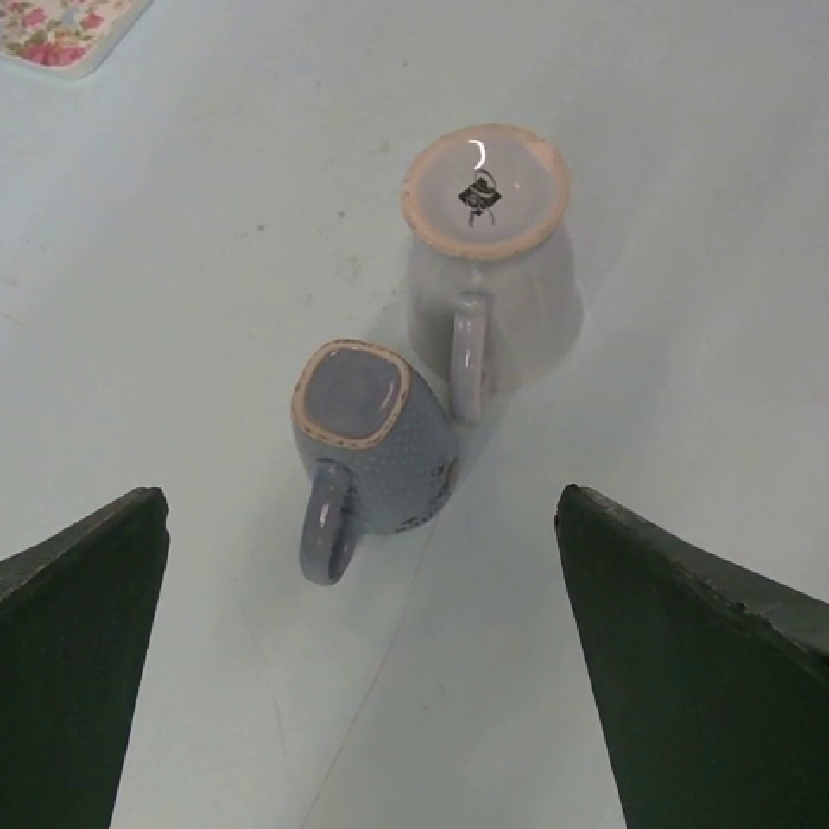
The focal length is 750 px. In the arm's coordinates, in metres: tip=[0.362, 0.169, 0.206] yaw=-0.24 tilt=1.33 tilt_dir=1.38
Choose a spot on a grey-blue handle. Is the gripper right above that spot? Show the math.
Grey-blue handle: at (329, 525)
Where the gripper would land: (445, 645)
Error right in the picture: about -0.038 m
Error up in the picture: about 0.036 m
Picture right, in the arm's axes = (cos(yaw), sin(yaw)) = (cos(-0.24), sin(-0.24)) = (0.971, -0.238)
Picture up, in the arm's axes = (-sin(yaw), cos(yaw)) = (0.238, 0.971)
Move = error right * picture right + error up * picture up = -0.038 * (0.971, -0.238) + 0.036 * (0.238, 0.971) = (-0.028, 0.044) m
Goal = tip + move = (0.362, 0.169) + (-0.028, 0.044) = (0.334, 0.213) m
Length of the move = sqrt((-0.028)^2 + 0.044^2) = 0.052 m
Lined up (within 0.02 m)? 0.052 >= 0.02, so no
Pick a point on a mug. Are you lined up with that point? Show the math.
Mug: at (375, 430)
Where the gripper would land: (445, 645)
Error right in the picture: about -0.015 m
Error up in the picture: about 0.061 m
Picture right, in the arm's axes = (cos(yaw), sin(yaw)) = (cos(-0.24), sin(-0.24)) = (0.971, -0.238)
Picture up, in the arm's axes = (-sin(yaw), cos(yaw)) = (0.238, 0.971)
Move = error right * picture right + error up * picture up = -0.015 * (0.971, -0.238) + 0.061 * (0.238, 0.971) = (0.000, 0.063) m
Goal = tip + move = (0.362, 0.169) + (0.000, 0.063) = (0.362, 0.232) m
Length of the move = sqrt(0.000^2 + 0.063^2) = 0.063 m
Lined up (within 0.02 m)? 0.063 >= 0.02, so no
